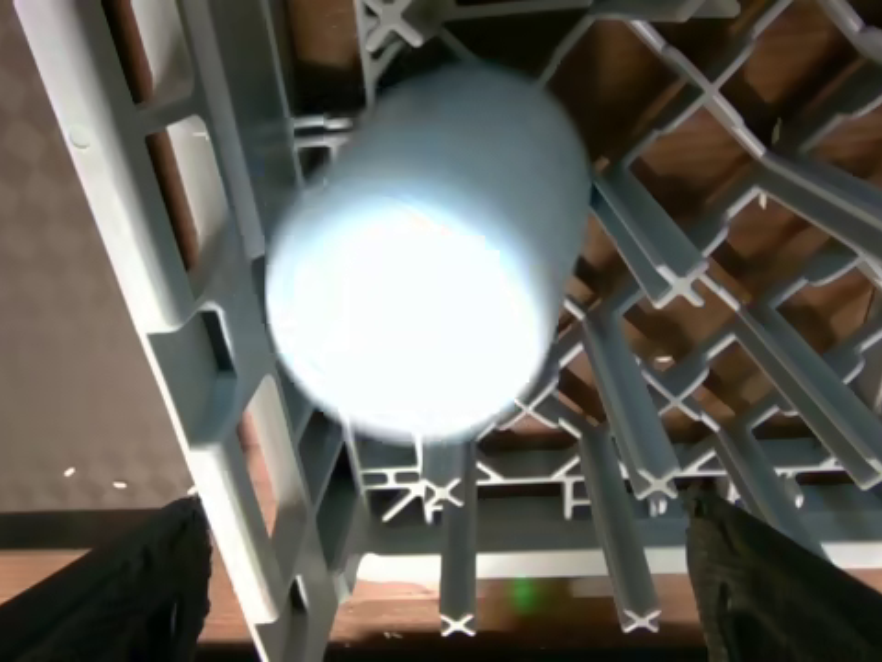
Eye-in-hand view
Q1. would 2.1 in of forward travel leave the gripper short of the small light-blue cup at [423, 258]
(Y/N)
A1. N

Q2. lateral/vertical alignment correction for the small light-blue cup at [423, 258]
Answer in a sentence.
A2. To aim the arm at the small light-blue cup at [423, 258], jog it 0.1 in left and 1.6 in up.

